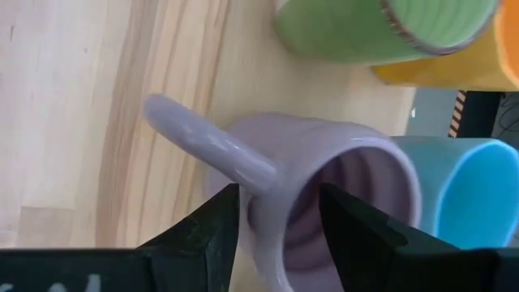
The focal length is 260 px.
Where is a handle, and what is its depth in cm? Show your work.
Pixel: (210, 146)
Endpoints: (198, 158), (217, 127)
Span in the image = √((217 - 198)² + (158 - 127)²) = 36 px
Actual span ≈ 1.4 cm
Depth = focal length × actual span / span in the image = 260 × 1.4 / 36 = 10.1 cm
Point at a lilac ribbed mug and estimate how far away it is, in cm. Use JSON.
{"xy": [276, 143], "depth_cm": 11.8}
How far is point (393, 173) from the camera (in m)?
0.12
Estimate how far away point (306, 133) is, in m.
0.11
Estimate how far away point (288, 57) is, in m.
0.20
